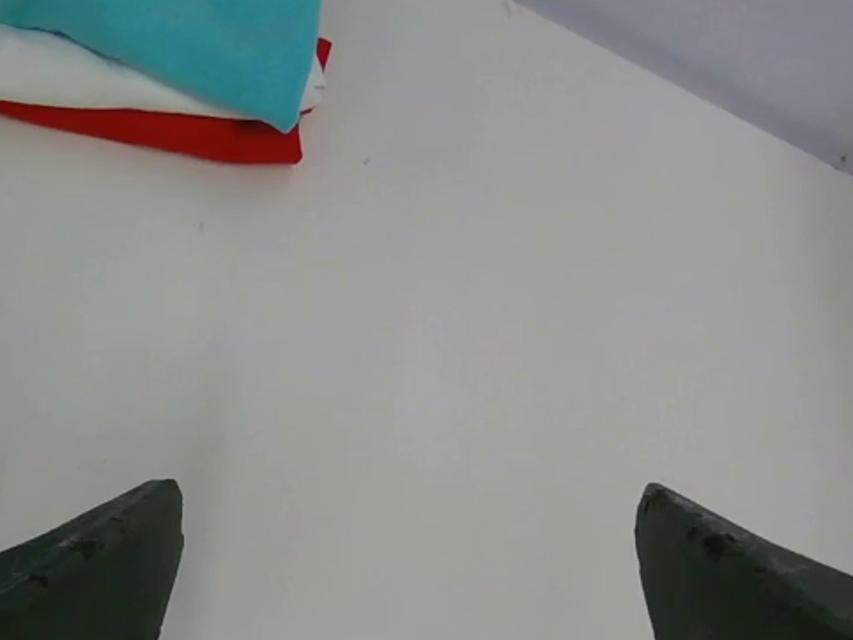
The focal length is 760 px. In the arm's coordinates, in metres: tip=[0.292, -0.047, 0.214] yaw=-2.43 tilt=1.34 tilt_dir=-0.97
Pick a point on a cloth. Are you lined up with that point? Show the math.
Cloth: at (207, 29)
Where the gripper would land, going straight down: (200, 635)
Error right in the image ~ -0.041 m
Error up in the image ~ 0.266 m
Image right, in the arm's axes = (cos(yaw), sin(yaw)) = (cos(-2.43), sin(-2.43)) = (-0.757, -0.653)
Image up, in the arm's axes = (-sin(yaw), cos(yaw)) = (0.653, -0.757)
Move = error right * image right + error up * image up = -0.041 * (-0.757, -0.653) + 0.266 * (0.653, -0.757) = (0.205, -0.175) m
New position = tip + move = (0.292, -0.047) + (0.205, -0.175) = (0.497, -0.222) m
Length of the move = sqrt(0.205**2 + (-0.175)**2) = 0.270 m
Lined up (within 0.02 m)? 0.270 >= 0.02, so no
